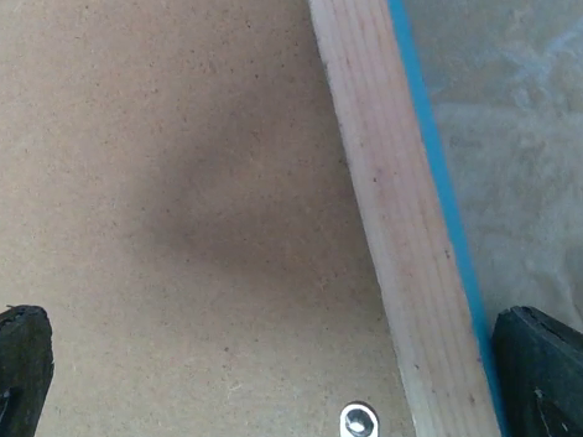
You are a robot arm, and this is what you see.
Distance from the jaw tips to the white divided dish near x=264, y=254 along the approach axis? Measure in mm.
This photo doesn't show any white divided dish.
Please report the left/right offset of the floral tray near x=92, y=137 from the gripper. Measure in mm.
The camera can't see the floral tray from here.
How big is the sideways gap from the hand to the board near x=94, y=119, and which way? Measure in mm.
53 millimeters to the left
